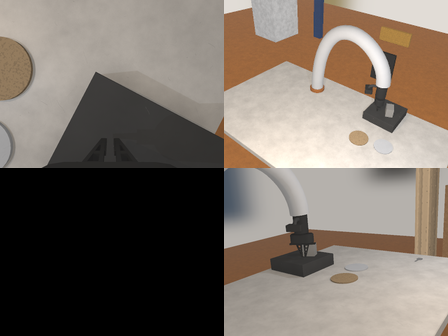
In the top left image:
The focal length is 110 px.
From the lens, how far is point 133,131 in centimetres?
12.1

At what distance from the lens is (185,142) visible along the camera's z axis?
121 millimetres

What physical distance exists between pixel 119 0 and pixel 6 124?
257 mm

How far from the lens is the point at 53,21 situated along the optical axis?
0.163m

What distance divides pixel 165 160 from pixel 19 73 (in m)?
0.226

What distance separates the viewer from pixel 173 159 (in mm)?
122

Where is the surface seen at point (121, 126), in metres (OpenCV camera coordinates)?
(0.010, 0.048, 0.121)

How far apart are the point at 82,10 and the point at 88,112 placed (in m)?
0.150

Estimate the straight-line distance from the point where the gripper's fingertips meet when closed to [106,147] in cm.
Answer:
1.7

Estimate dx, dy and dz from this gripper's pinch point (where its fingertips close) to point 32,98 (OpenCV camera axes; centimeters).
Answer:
(-12.1, -3.6, 5.4)

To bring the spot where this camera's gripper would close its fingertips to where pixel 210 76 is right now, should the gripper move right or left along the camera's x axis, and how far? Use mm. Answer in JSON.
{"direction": "right", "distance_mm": 154}

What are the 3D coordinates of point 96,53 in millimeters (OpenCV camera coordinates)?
(-24, -46, 165)

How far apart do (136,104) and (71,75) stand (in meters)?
0.107

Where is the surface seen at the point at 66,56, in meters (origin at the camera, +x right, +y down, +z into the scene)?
(-0.069, -0.041, 0.165)

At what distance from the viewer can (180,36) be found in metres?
0.165

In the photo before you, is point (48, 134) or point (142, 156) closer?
point (142, 156)

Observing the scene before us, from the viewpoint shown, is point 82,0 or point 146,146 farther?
point 82,0

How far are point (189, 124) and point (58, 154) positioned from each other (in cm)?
15.1

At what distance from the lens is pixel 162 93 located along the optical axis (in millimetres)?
167

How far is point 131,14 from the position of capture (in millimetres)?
164

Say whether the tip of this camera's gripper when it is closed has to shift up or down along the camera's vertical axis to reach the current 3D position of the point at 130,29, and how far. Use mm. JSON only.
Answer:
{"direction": "up", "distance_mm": 141}

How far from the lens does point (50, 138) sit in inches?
6.60

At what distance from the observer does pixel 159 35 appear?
165mm

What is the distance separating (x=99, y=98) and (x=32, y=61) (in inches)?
5.03

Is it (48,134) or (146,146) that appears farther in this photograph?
(48,134)
